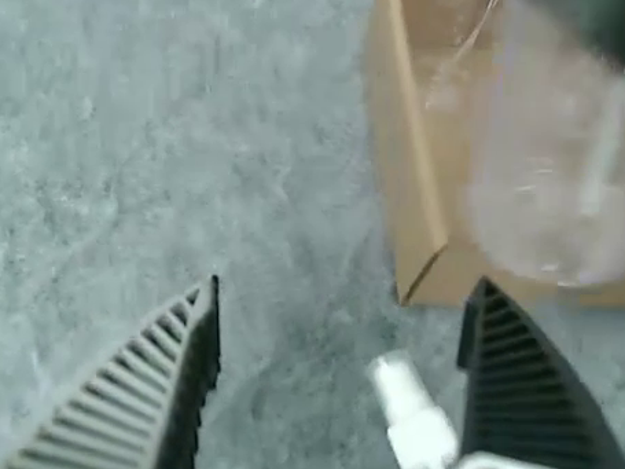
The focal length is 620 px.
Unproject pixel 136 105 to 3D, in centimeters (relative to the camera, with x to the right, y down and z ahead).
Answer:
(-8.4, -6.2, 29.2)

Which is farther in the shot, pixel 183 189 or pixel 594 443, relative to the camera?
pixel 183 189

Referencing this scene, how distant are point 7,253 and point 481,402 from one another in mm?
214

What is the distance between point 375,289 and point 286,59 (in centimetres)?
13.4

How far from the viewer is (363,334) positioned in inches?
9.68

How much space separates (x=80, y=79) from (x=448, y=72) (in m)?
0.189

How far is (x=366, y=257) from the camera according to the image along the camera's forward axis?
0.264 m

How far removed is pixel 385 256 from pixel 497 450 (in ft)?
0.589

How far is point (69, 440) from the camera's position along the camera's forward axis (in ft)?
0.280

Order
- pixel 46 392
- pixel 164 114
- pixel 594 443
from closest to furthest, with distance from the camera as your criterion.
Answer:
1. pixel 594 443
2. pixel 46 392
3. pixel 164 114

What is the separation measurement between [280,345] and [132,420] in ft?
0.502

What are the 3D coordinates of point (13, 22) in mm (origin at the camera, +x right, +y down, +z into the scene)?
(-152, -107, 307)

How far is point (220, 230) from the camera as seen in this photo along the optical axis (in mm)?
265

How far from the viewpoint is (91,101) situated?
0.952ft

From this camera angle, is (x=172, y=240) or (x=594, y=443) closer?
(x=594, y=443)

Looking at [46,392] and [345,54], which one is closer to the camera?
[46,392]

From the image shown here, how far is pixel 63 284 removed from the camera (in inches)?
9.68

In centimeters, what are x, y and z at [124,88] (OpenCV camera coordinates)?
(-9.1, -7.1, 29.6)

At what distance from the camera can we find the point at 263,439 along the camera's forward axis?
228 millimetres

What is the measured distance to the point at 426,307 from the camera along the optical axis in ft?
0.854

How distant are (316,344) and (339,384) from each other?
0.057 ft

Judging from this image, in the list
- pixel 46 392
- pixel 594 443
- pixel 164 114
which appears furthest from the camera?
pixel 164 114

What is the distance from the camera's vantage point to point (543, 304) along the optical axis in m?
0.264
